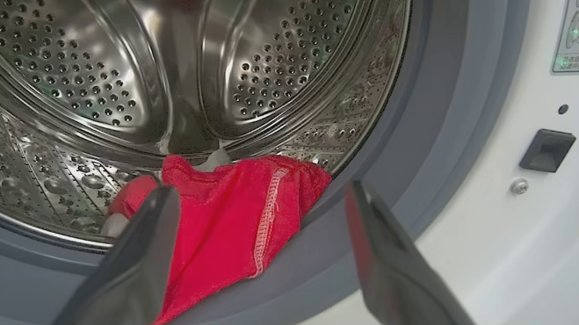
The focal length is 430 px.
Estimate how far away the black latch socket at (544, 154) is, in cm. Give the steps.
Actual span ≈ 2.2 cm
Edge pixels: (535, 171), (558, 131)
Span in pixels = sqrt((558 - 535)^2 + (171 - 131)^2) = 46 px
Distance = focal length * actual span / span in pixels = 430 * 2.2 / 46 = 20.6 cm
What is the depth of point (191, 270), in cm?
23.9
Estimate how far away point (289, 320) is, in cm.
23.5
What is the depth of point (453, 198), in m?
0.212
